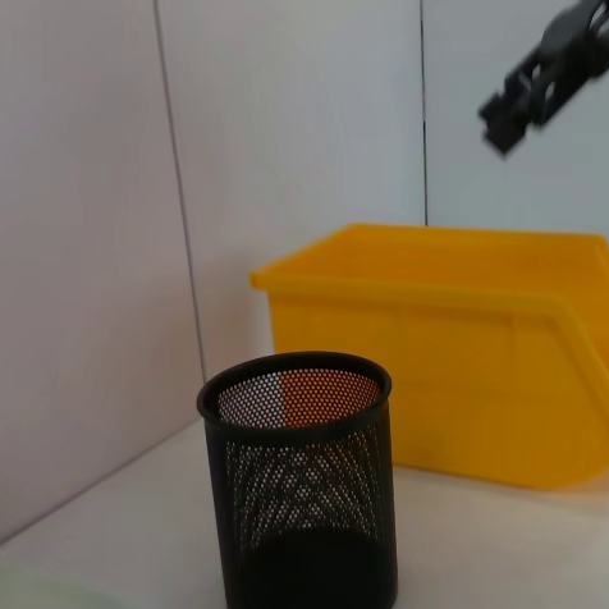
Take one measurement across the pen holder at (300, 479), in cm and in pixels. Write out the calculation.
Physical size: about 7.6 cm
Edges: (213, 487), (392, 481)
Size in pixels = sqrt((392 - 213)^2 + (487 - 481)^2) = 179 px
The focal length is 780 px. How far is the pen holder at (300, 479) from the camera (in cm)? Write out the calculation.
Depth = focal length * physical size / size in pixels = 780 * 7.6 / 179 = 33.1 cm
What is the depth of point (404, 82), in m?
0.794
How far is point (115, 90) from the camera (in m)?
0.437
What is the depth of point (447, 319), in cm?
41.4
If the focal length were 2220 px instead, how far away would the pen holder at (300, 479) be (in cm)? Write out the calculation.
Depth = focal length * physical size / size in pixels = 2220 * 7.6 / 179 = 94.3 cm
